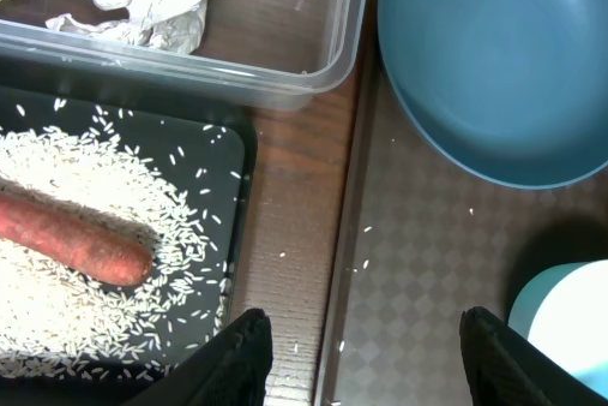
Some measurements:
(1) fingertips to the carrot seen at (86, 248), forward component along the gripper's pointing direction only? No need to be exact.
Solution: 0.10 metres.
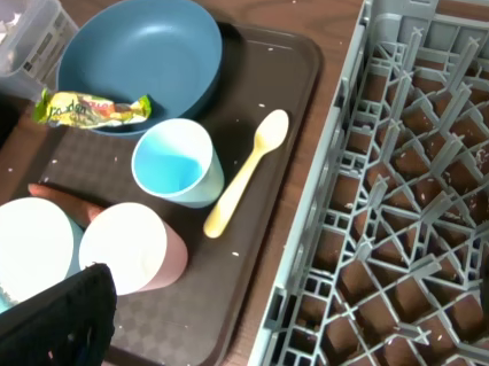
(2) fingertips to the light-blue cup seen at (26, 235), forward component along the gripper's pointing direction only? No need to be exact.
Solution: 0.25 metres.
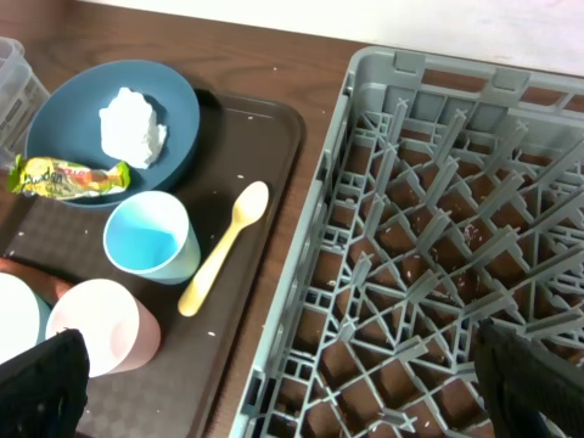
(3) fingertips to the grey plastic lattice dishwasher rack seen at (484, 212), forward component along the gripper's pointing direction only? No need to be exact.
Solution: 0.29 metres.
